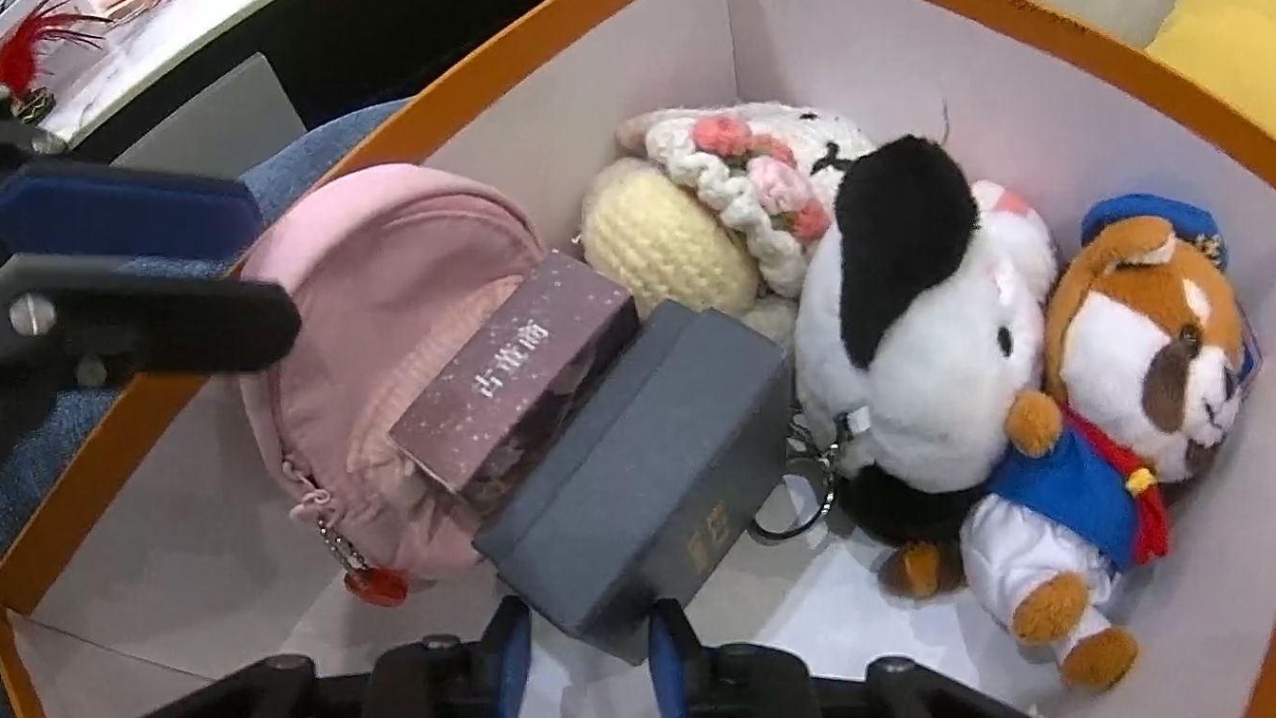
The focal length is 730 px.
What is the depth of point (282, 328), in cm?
11.9
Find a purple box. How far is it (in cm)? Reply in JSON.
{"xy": [580, 339], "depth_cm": 14.2}
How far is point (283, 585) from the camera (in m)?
0.20
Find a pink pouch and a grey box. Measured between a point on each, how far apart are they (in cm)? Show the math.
Pink pouch: at (395, 262), depth ≈ 14.1 cm
Grey box: at (669, 460), depth ≈ 13.8 cm
Gap in the image plane ≈ 6.8 cm
Depth gap = 14.1 - 13.8 = 0.3 cm
Straight-line distance = √(gap in the image plane² + depth gap²) = √(6.8² + 0.3²) = 6.8 cm
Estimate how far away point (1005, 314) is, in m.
0.14
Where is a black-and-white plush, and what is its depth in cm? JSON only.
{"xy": [917, 335], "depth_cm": 14.2}
